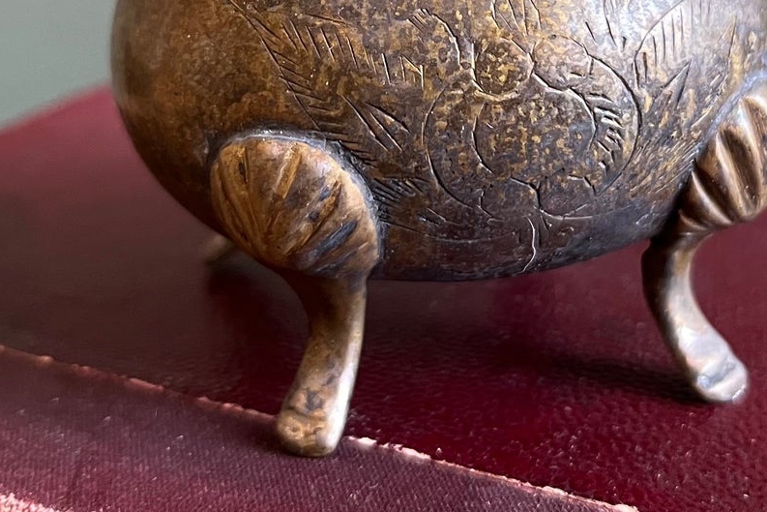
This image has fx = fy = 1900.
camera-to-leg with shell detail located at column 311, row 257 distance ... 16.4 cm
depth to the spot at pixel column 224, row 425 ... 17.7 cm
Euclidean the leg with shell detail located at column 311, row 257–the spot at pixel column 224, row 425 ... 2.4 cm
